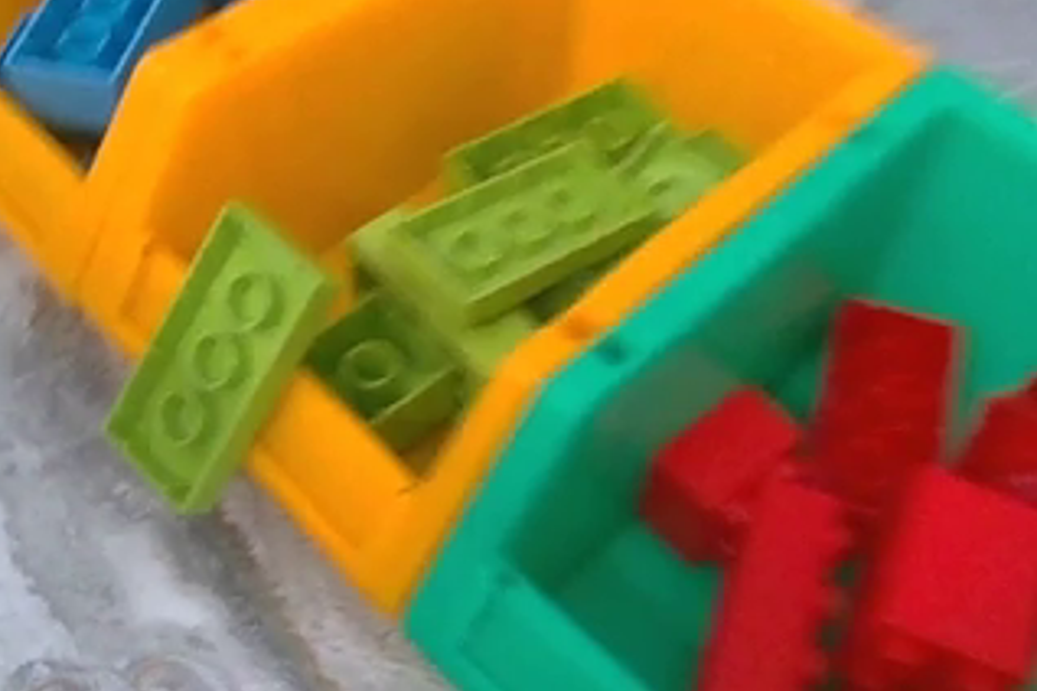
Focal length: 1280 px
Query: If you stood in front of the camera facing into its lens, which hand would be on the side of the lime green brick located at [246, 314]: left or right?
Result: Right
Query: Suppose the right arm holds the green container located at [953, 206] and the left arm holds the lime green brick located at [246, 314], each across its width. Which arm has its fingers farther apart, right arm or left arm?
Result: Right arm
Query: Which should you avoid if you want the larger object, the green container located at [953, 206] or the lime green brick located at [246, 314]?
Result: The lime green brick
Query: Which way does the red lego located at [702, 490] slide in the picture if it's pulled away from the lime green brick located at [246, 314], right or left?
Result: Right
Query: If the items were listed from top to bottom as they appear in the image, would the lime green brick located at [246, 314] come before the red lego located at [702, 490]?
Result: Yes
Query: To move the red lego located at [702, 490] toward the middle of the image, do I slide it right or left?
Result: Left
